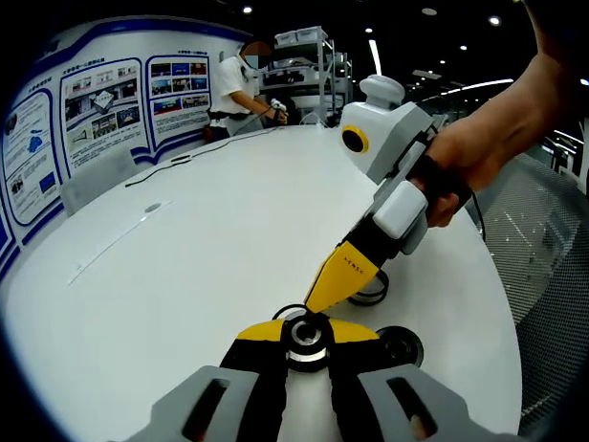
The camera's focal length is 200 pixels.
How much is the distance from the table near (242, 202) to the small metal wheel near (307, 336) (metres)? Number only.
0.265
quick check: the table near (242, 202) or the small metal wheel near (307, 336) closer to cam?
small metal wheel
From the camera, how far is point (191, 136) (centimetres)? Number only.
211.4
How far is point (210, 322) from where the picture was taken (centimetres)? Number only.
14.4
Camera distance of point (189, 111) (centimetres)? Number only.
195.7
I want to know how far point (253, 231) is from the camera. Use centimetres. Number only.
26.0
